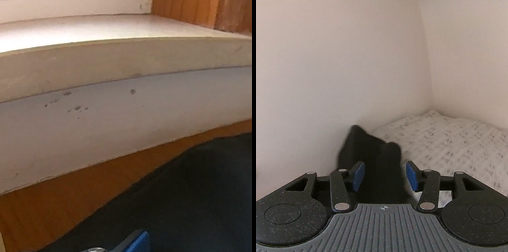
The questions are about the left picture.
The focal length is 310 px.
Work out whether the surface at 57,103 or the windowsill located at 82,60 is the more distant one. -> the surface at 57,103
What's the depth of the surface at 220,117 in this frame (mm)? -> 338 millimeters
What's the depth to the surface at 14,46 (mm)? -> 166 millimeters
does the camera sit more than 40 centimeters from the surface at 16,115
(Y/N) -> N
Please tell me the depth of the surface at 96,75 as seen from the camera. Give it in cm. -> 18.7 centimeters
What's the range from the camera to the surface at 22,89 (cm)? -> 16.3 centimeters
